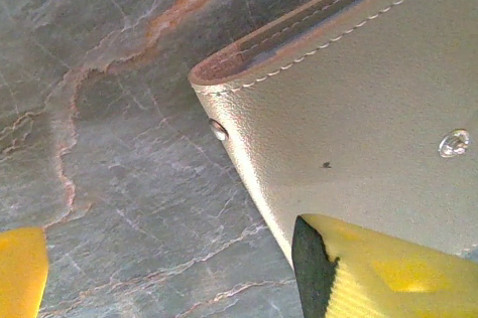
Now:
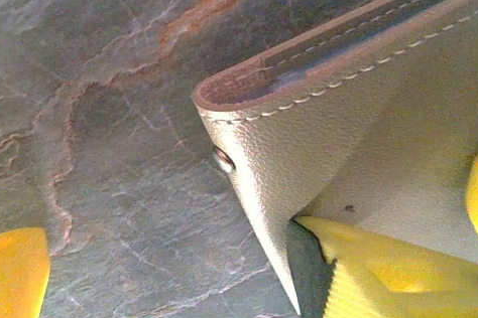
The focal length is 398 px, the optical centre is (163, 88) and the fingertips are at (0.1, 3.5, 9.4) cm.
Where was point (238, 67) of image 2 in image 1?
[220, 53]
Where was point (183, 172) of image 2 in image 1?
[168, 146]
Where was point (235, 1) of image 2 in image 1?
[204, 3]
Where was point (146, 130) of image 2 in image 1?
[136, 109]
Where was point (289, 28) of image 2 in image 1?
[249, 24]
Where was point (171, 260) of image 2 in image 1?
[160, 227]
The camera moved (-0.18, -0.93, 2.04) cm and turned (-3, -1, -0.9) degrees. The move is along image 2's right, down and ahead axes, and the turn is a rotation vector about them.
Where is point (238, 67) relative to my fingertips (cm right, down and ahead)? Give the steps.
Match in image 1: (220, 53)
Lens distortion: small
With the camera's turn undone = (220, 53) rotated by (3, 1, 0.9) degrees = (228, 33)
Shift in y = 33 - 67 = -34 px
Pixels from centre = 33 - 88 = -55 px
Depth = (focal length * move down - pixels from centre * move ahead) / shift = (398 * (-0.93) - (-55) * 2.04) / (-34) = (-370.14 - (-112.2)) / (-34) = -257.94 / (-34) = 7.6 cm
Right of the camera = (x - centre x) * depth / focal length = (238 - 163) * 7.6 / 398 = 1.4 cm
Down from the camera = (y - centre y) * depth / focal length = (67 - 88) * 7.6 / 398 = -0.4 cm
From the fingertips = (right, down, depth) - fingertips = (1.4, -0.4, 7.6) - (0.1, 3.5, 9.4) = (1.3, -3.9, -1.8) cm
Would the fingertips close on that exact spot? no
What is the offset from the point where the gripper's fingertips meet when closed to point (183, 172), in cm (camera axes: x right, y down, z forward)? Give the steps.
Match in image 1: (168, 146)
Lens distortion: small
With the camera's turn undone = (168, 146) rotated by (3, 1, 0.9) degrees = (174, 125)
Shift in y = 125 - 172 = -47 px
Pixels from centre = 125 - 88 = 37 px
Depth = (focal length * move down - pixels from centre * move ahead) / shift = (398 * (-0.93) - 37 * 2.04) / (-47) = (-370.14 - 75.48) / (-47) = -445.62 / (-47) = 9.5 cm
Right of the camera = (x - centre x) * depth / focal length = (183 - 163) * 9.5 / 398 = 0.5 cm
Down from the camera = (y - centre y) * depth / focal length = (172 - 88) * 9.5 / 398 = 2.0 cm
From the fingertips = (right, down, depth) - fingertips = (0.5, 2.0, 9.5) - (0.1, 3.5, 9.4) = (0.4, -1.5, 0.1) cm
Would the fingertips close on that exact spot? maybe
